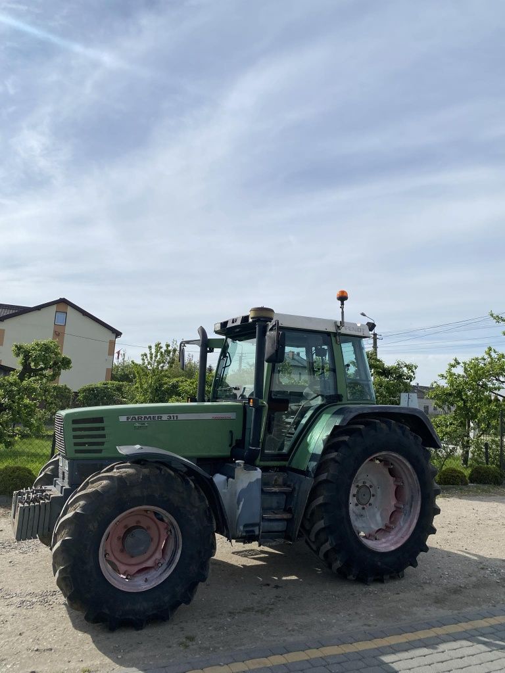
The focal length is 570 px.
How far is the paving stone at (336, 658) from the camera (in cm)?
396.9
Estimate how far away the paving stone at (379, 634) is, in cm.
439.8
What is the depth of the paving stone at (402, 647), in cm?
419.1
